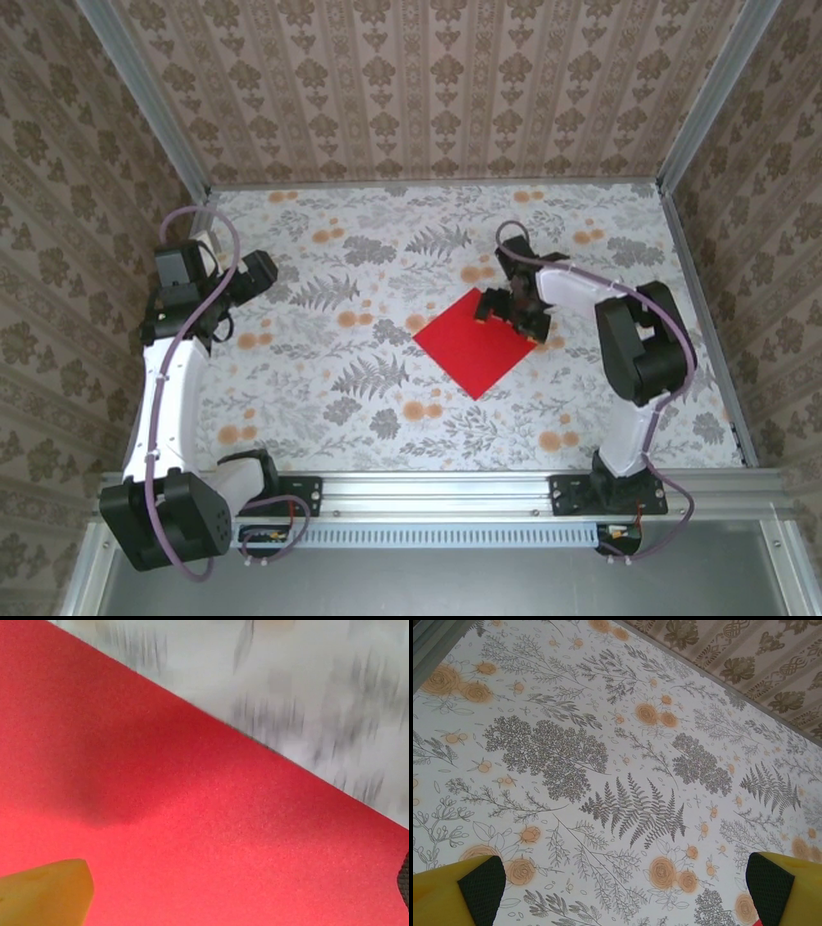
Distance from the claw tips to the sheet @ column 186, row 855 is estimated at 2 cm.
